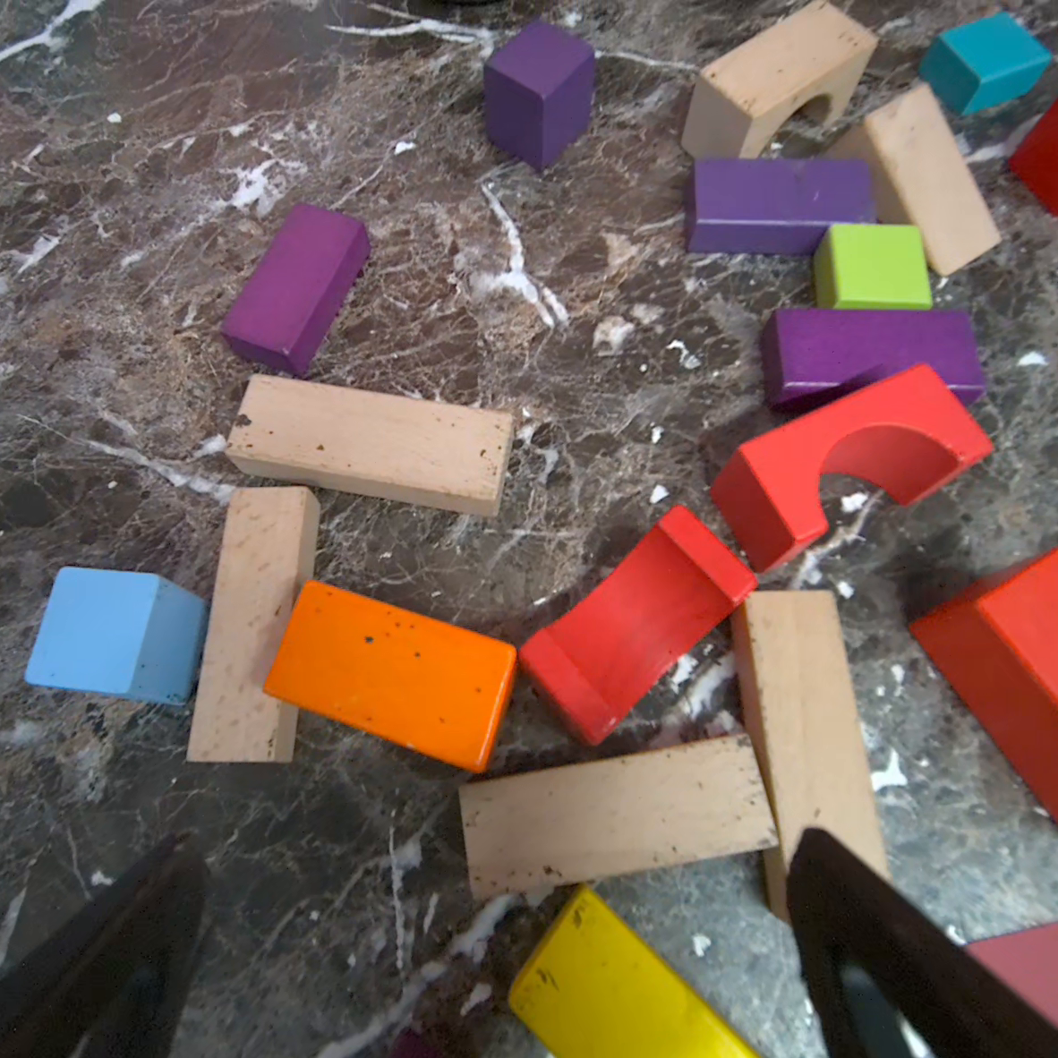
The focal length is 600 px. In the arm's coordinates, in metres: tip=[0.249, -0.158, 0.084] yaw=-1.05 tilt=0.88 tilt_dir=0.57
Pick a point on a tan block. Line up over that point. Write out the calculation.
Tan block: pixel (615, 813)
Where the gripper would land: (505, 838)
Error right in the picture ≈ 0.027 m
Error up in the picture ≈ 0.005 m
Picture right, in the arm's axes = (cos(yaw), sin(yaw)) = (cos(-1.05), sin(-1.05)) = (0.498, -0.867)
Picture up, in the arm's axes = (-sin(yaw), cos(yaw)) = (0.867, 0.498)
Move = error right · picture right + error up · picture up = 0.027 · (0.498, -0.867) + 0.005 · (0.867, 0.498) = (0.018, -0.021) m
Target = tip + move = (0.249, -0.158) + (0.018, -0.021) = (0.267, -0.179) m
Distance to move = √(0.018² + (-0.021)²) = 0.028 m
Lined up to begin with (within 0.02 m)? 0.028 ≥ 0.02, so no
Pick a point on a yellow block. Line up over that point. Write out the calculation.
Yellow block: pixel (615, 1001)
Where the gripper would land: (505, 838)
Error right in the picture ≈ 0.025 m
Error up in the picture ≈ -0.031 m
Picture right, in the arm's axes = (cos(yaw), sin(yaw)) = (cos(-1.05), sin(-1.05)) = (0.498, -0.867)
Picture up, in the arm's axes = (-sin(yaw), cos(yaw)) = (0.867, 0.498)
Move = error right · picture right + error up · picture up = 0.025 · (0.498, -0.867) + (-0.031) · (0.867, 0.498) = (-0.014, -0.037) m
Target = tip + move = (0.249, -0.158) + (-0.014, -0.037) = (0.235, -0.195) m
Distance to move = √((-0.014)² + (-0.037)²) = 0.040 m
Lined up to begin with (within 0.02 m)? 0.040 ≥ 0.02, so no
